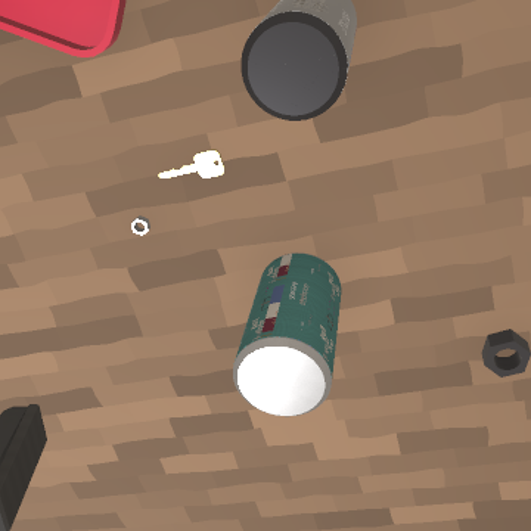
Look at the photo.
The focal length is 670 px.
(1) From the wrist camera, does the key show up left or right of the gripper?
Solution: left
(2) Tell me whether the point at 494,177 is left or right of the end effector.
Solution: right
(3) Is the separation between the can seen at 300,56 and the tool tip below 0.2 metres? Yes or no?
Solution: no
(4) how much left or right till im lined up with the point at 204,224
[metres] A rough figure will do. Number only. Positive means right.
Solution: -0.07
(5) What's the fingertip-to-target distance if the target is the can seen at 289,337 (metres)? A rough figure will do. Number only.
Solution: 0.34
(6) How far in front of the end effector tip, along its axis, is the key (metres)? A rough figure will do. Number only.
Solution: 0.40
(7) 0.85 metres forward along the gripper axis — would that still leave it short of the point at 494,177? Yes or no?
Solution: no
